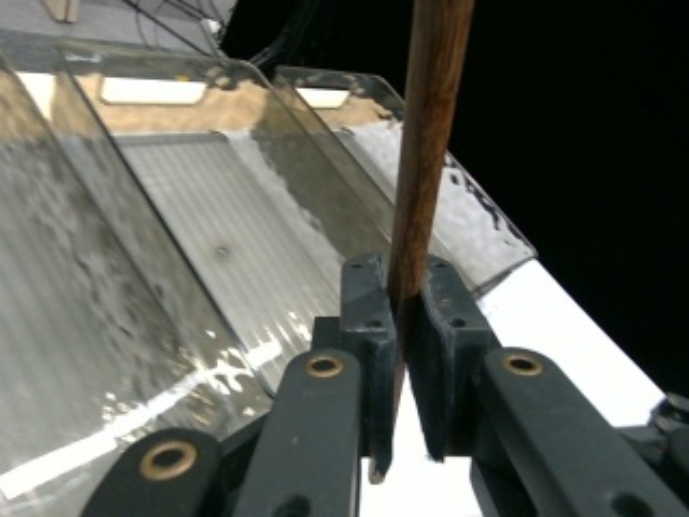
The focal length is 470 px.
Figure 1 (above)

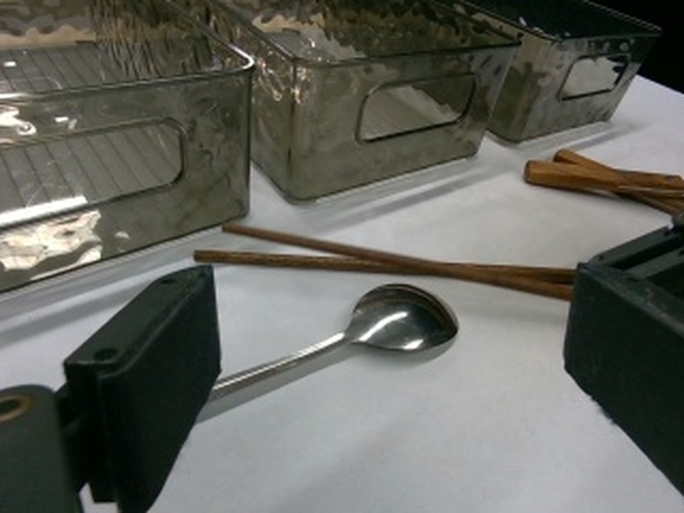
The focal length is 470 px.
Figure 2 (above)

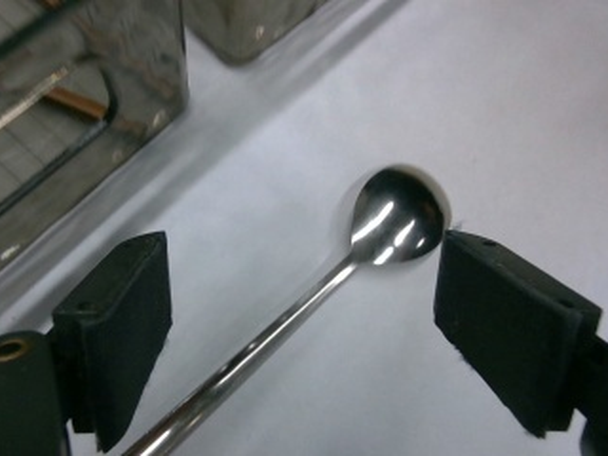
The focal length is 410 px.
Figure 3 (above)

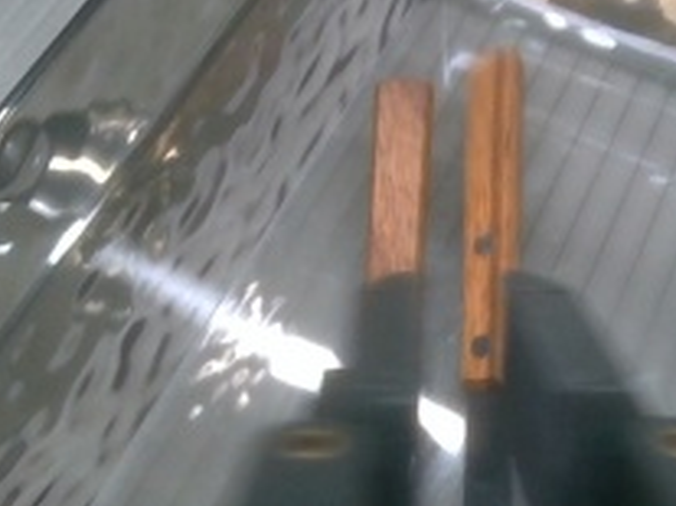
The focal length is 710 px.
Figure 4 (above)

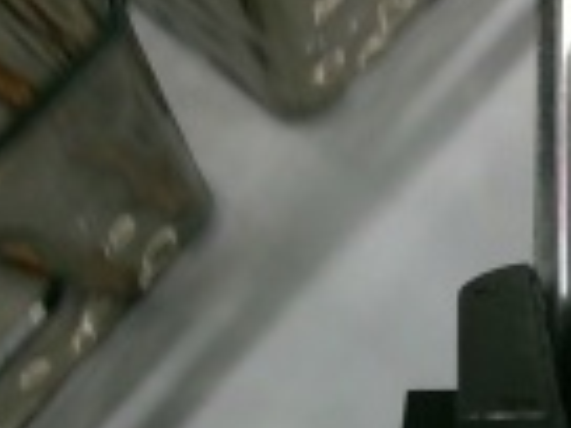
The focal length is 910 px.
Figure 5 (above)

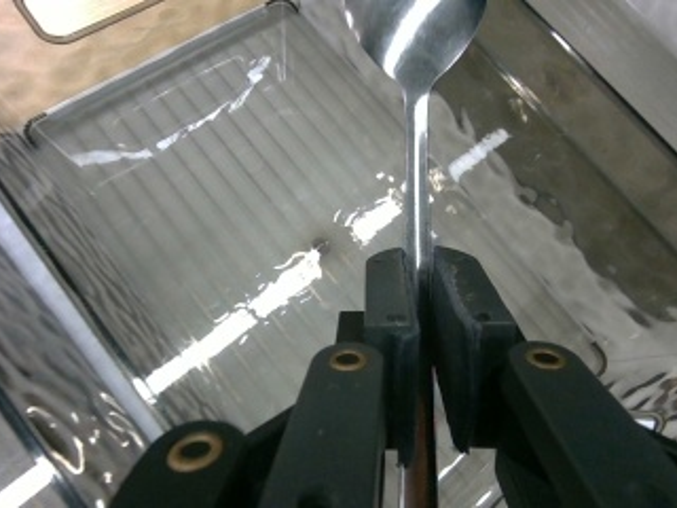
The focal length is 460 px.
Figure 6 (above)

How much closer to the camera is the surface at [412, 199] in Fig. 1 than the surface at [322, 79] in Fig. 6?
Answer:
16.3cm
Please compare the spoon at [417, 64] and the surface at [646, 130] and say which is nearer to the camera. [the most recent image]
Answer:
the spoon at [417, 64]
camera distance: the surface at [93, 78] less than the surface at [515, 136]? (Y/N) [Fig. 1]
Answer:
Y
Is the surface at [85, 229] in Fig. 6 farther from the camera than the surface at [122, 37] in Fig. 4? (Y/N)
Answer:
Y
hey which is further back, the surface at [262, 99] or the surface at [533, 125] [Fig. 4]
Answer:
the surface at [533, 125]
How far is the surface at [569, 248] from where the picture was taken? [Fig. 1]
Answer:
118.8cm
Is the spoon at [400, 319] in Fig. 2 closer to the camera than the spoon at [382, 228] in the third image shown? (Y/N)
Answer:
N
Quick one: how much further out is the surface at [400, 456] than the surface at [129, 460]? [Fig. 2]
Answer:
8.8cm
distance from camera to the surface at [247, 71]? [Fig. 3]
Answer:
17.6cm
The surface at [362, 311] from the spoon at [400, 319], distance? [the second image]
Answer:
1.6cm
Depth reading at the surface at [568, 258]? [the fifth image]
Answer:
8.8cm
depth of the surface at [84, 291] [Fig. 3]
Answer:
6.9cm
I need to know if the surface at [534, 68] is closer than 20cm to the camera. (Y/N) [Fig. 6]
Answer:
Y
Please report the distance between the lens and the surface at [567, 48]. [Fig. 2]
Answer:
29.8cm
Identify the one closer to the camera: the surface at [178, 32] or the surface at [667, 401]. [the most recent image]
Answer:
the surface at [667, 401]
